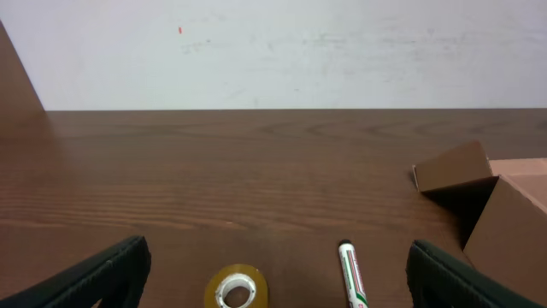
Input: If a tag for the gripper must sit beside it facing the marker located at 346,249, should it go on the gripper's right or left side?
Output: right
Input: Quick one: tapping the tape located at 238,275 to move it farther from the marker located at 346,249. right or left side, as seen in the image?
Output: right
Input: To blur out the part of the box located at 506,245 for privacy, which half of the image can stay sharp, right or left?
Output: left
